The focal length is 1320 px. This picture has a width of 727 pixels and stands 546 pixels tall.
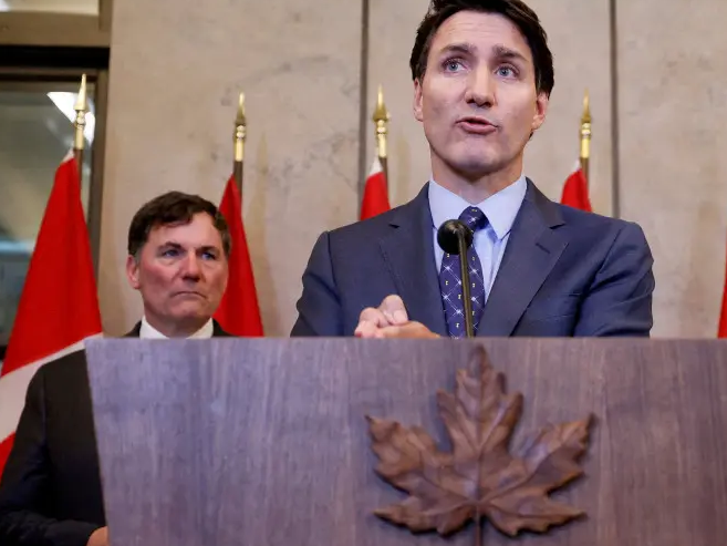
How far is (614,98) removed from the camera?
3.72 metres

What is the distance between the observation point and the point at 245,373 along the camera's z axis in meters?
1.11

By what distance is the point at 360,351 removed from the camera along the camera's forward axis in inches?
43.2

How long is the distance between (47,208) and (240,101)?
1.91 feet

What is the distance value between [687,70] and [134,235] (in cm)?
177

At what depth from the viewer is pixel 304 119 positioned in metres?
3.73

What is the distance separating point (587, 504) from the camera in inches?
42.8

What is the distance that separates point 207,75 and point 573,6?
1.07m

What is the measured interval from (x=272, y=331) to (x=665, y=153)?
3.97ft

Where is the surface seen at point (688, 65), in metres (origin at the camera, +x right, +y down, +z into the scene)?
(0.94, -0.60, 3.74)

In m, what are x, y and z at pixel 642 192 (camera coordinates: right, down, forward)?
(0.78, -0.23, 3.67)

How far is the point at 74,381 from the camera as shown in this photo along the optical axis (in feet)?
8.21

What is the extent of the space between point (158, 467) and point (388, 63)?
2755 mm

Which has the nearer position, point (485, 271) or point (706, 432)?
point (706, 432)

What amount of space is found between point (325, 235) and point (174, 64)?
2156mm

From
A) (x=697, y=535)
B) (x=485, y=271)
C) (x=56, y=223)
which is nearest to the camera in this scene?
(x=697, y=535)

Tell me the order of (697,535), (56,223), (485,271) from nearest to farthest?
(697,535) < (485,271) < (56,223)

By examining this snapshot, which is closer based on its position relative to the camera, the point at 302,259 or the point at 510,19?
the point at 510,19

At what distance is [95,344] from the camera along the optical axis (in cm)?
112

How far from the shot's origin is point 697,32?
3.77 meters

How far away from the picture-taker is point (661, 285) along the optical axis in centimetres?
358

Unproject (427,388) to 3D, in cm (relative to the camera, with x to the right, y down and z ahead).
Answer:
(5, 10, 110)

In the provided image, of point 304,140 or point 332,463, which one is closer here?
point 332,463
